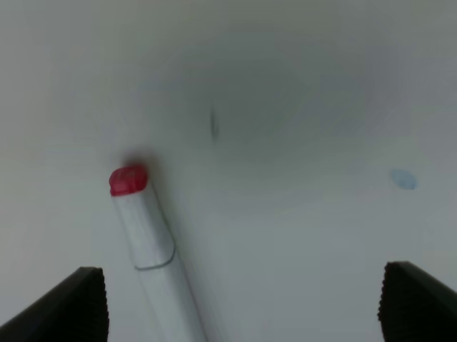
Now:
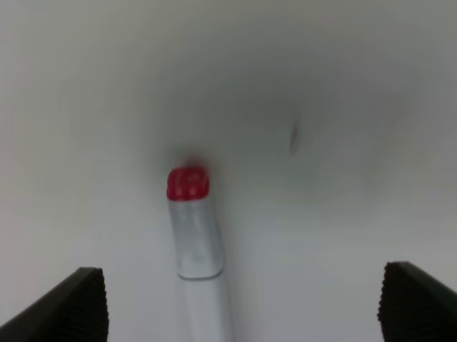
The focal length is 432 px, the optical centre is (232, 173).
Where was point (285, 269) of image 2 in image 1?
[236, 251]
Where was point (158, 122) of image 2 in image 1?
[94, 130]
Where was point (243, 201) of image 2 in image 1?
[183, 192]
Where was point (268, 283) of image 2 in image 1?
[224, 267]
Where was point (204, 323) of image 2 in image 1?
[165, 309]
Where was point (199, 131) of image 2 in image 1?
[131, 133]
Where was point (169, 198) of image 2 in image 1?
[110, 195]
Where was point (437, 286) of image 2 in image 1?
on the gripper
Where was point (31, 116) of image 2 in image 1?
out of view
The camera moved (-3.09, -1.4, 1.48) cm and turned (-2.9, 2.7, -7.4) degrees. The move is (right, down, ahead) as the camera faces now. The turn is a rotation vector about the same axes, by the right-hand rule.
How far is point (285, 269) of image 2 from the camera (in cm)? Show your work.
Match in image 1: (236, 251)
Lens distortion: small
Corrected for the turn = (236, 251) rotated by (2.9, -2.7, 7.4) degrees = (207, 227)
Disparity in x = 207 - 285 = -78 px
Pixels from centre = 207 - 232 = -25 px
Depth = (focal length * move right - pixels from centre * move ahead) / disparity = (432 * (-3.09) - (-25) * 1.48) / (-78) = (-1334.88 - (-37)) / (-78) = -1297.88 / (-78) = 16.6 cm
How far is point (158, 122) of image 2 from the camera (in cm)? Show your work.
Match in image 1: (94, 130)
Lens distortion: small
Corrected for the turn = (94, 130) rotated by (2.9, -2.7, 7.4) degrees = (78, 88)
Disparity in x = 78 - 158 = -80 px
Pixels from centre = 78 - 232 = -154 px
Depth = (focal length * move right - pixels from centre * move ahead) / disparity = (432 * (-3.09) - (-154) * 1.48) / (-80) = (-1334.88 - (-227.92)) / (-80) = -1106.96 / (-80) = 13.8 cm
